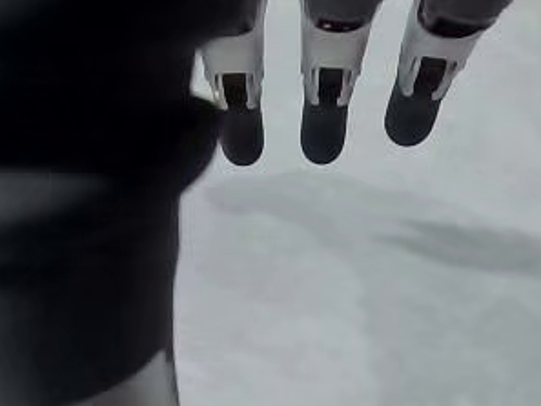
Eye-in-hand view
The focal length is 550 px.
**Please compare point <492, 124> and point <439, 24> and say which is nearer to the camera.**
point <439, 24>

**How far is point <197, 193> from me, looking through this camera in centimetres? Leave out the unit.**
18.0

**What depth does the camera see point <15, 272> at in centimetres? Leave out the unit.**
4.8

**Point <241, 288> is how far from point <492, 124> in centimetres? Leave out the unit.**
12.8

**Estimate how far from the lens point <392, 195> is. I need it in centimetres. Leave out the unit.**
20.6

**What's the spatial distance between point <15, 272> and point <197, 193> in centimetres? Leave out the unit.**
13.2

